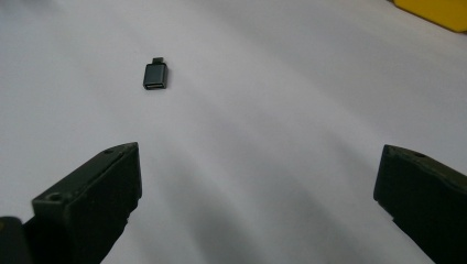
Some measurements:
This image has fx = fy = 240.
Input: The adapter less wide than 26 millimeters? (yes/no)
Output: yes
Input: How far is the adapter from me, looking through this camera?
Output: approx. 162 millimeters
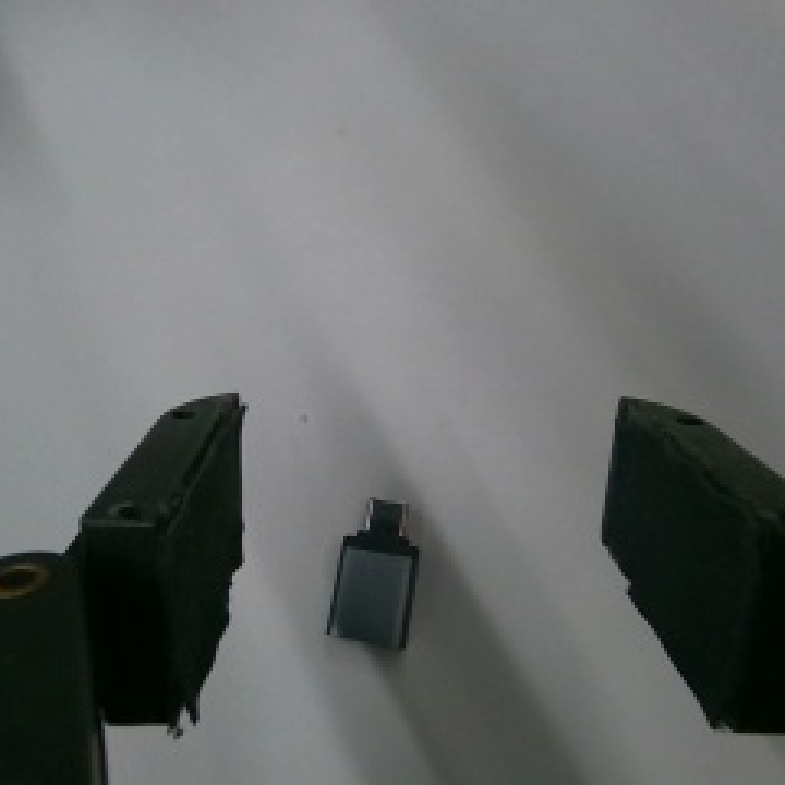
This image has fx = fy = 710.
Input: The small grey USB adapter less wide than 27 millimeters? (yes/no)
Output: yes
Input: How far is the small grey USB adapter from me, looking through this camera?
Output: approx. 129 millimeters
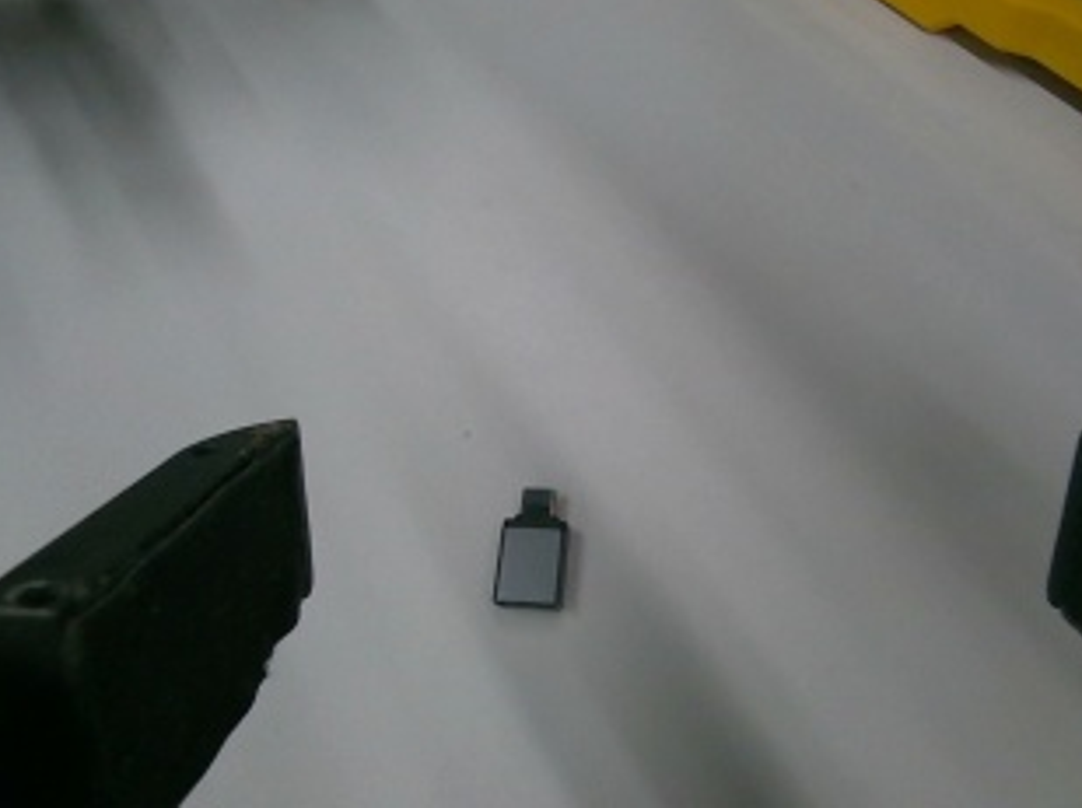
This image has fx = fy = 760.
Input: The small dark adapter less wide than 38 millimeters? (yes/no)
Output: yes
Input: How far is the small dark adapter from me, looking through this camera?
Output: approx. 164 millimeters
